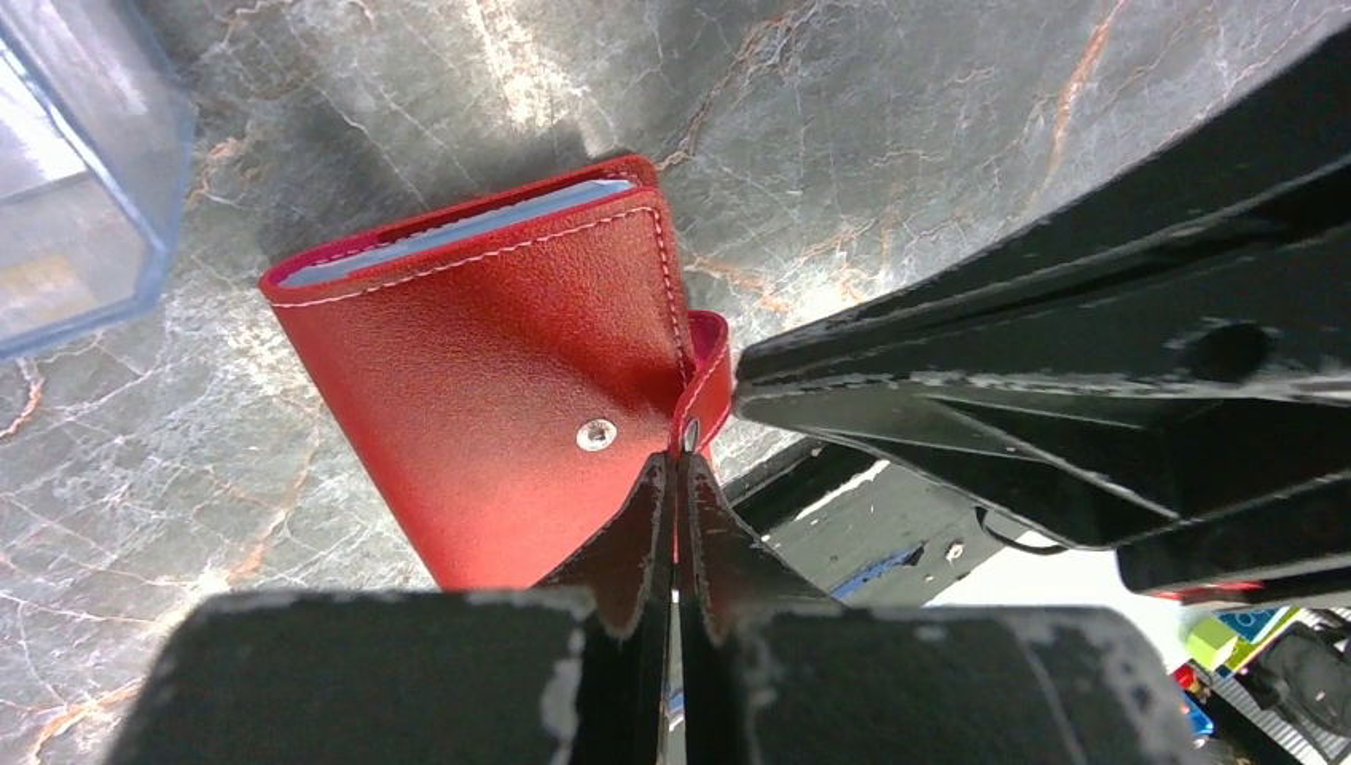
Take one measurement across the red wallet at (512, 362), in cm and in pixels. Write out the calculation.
True span ≈ 7.5 cm
Edge pixels: (356, 451), (679, 269)
Span in pixels = √((679 − 356)² + (451 − 269)²) = 371 px
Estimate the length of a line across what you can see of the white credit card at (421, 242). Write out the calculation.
True span ≈ 6.4 cm
Edge pixels: (284, 284), (625, 180)
Span in pixels = √((625 − 284)² + (284 − 180)²) = 357 px
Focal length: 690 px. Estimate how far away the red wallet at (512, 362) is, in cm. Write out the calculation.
Distance = focal length × true span / span in pixels = 690 × 7.5 / 371 = 13.9 cm
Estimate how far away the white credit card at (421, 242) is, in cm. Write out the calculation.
Distance = focal length × true span / span in pixels = 690 × 6.4 / 357 = 12.4 cm
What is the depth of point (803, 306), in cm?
19.5
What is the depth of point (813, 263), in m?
0.188
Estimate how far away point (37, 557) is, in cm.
13.5
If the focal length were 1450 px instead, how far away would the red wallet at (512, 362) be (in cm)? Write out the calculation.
Distance = focal length × true span / span in pixels = 1450 × 7.5 / 371 = 29.3 cm
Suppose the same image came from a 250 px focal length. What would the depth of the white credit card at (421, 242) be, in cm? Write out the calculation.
Distance = focal length × true span / span in pixels = 250 × 6.4 / 357 = 4.5 cm
